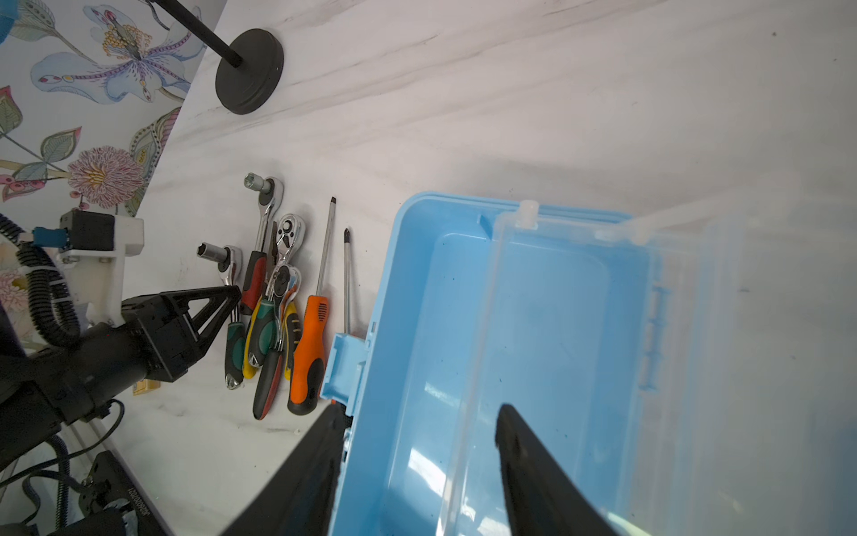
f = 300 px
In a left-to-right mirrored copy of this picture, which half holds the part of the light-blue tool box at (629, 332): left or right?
left
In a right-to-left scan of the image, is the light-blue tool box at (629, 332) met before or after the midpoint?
before
